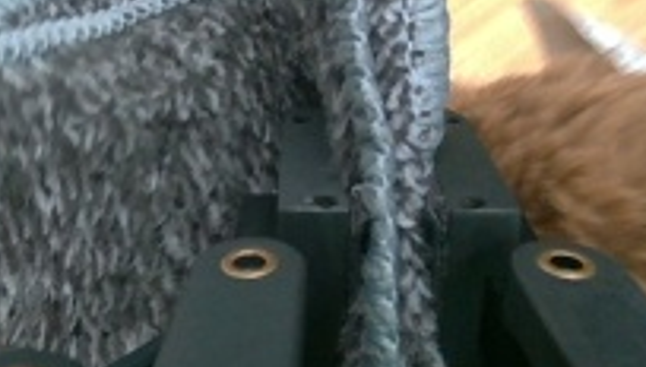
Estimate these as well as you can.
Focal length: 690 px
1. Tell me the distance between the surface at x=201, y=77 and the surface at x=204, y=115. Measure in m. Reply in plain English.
Close to 0.008 m.
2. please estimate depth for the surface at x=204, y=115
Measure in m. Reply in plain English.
Estimated at 0.150 m.
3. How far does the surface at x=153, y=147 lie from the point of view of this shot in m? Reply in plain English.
The surface at x=153, y=147 sits about 0.153 m away.
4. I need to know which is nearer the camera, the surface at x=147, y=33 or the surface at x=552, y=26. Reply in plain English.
Closer: the surface at x=147, y=33
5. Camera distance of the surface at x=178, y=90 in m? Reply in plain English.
The surface at x=178, y=90 sits about 0.152 m away.
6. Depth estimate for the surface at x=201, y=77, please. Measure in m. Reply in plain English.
Around 0.150 m.
